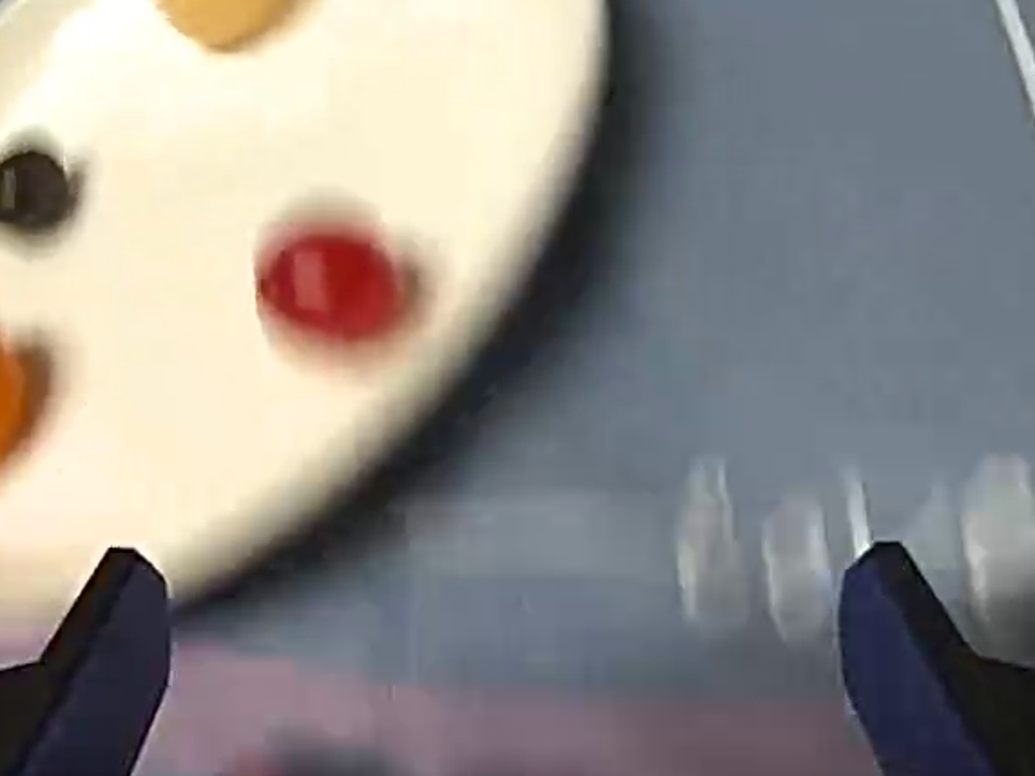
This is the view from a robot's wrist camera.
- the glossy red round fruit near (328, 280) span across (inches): 1.2
